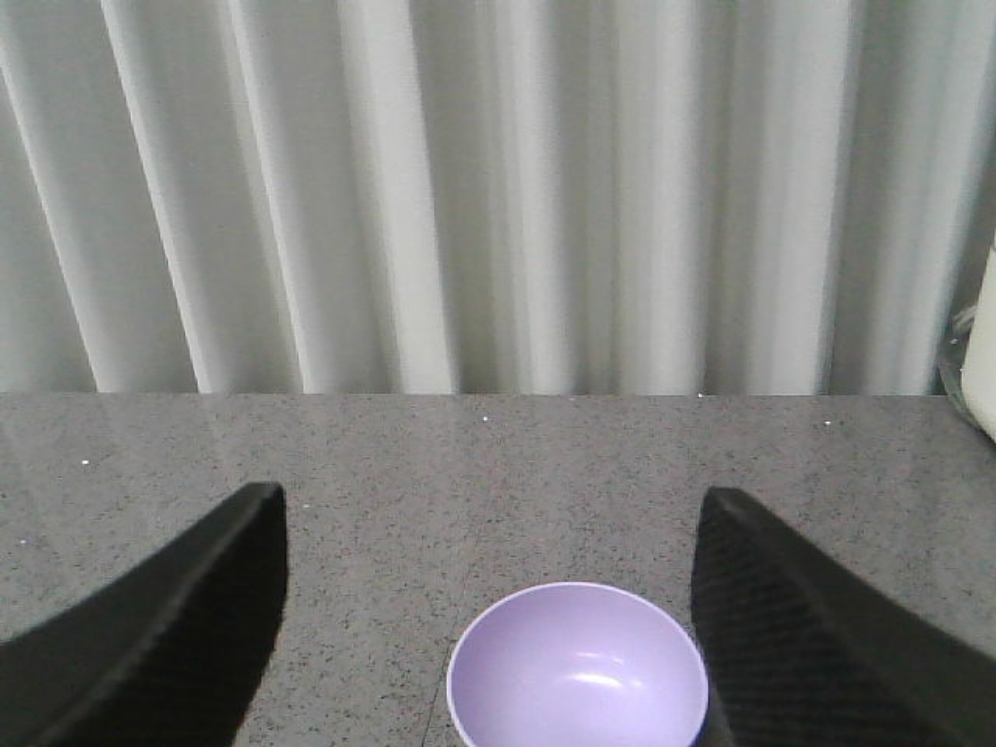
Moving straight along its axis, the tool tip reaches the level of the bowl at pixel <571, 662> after 0.258 metres.
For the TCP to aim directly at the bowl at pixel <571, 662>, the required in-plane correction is 0.046 metres to the right and 0.262 metres down.
